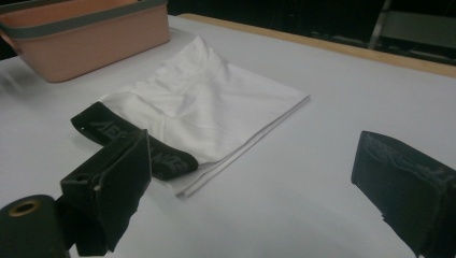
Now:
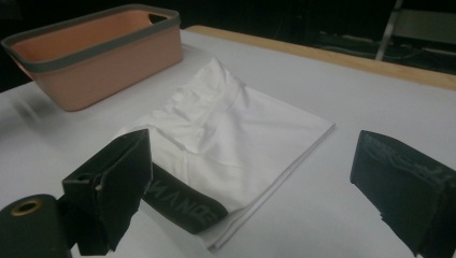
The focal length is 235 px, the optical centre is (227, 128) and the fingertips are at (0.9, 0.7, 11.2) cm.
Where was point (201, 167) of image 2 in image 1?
[177, 128]
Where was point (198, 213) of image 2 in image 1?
[169, 161]
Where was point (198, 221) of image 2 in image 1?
[168, 167]
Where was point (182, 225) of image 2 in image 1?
[153, 172]
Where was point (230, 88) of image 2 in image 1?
[213, 64]
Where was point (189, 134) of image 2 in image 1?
[169, 102]
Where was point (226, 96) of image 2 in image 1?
[208, 70]
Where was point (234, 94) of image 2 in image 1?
[216, 69]
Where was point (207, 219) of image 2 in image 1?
[176, 166]
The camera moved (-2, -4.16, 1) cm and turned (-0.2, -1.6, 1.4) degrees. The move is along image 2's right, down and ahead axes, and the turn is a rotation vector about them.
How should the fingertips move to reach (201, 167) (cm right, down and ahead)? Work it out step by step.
Same point in image 1: (177, 128)
Lens distortion: small
Corrected for the turn = (177, 128) rotated by (0.2, 1.6, -1.4) degrees = (184, 128)
Shift in y = 128 − 167 = -39 px
Pixels from centre = 128 − 128 = 0 px
Depth = (focal length × move down − pixels from centre × move ahead) / shift = (235 × (-4.16) − 0 × 1) / (-39) = (-977.6 − 0) / (-39) = -977.6 / (-39) = 25.1 cm
Right of the camera = (x − centre x) × depth / focal length = (201 − 227) × 25.1 / 235 = -2.8 cm
Down from the camera = (y − centre y) × depth / focal length = (167 − 128) × 25.1 / 235 = 4.2 cm
From the fingertips = (right, down, depth) − fingertips = (-2.8, 4.2, 25.1) − (0.9, 0.7, 11.2) = (-3.7, 3.5, 13.9) cm
Between the fingers? no
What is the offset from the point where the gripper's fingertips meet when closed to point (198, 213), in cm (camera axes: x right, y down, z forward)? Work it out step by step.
Same point in image 1: (169, 161)
Lens distortion: small
Corrected for the turn = (169, 161) rotated by (0.2, 1.6, -1.4) degrees = (177, 161)
Shift in y = 161 − 213 = -52 px
Pixels from centre = 161 − 128 = 33 px
Depth = (focal length × move down − pixels from centre × move ahead) / shift = (235 × (-4.16) − 33 × 1) / (-52) = (-977.6 − 33) / (-52) = -1010.6 / (-52) = 19.4 cm
Right of the camera = (x − centre x) × depth / focal length = (198 − 227) × 19.4 / 235 = -2.4 cm
Down from the camera = (y − centre y) × depth / focal length = (213 − 128) × 19.4 / 235 = 7.0 cm
From the fingertips = (right, down, depth) − fingertips = (-2.4, 7.0, 19.4) − (0.9, 0.7, 11.2) = (-3.3, 6.3, 8.2) cm
Between the fingers? no
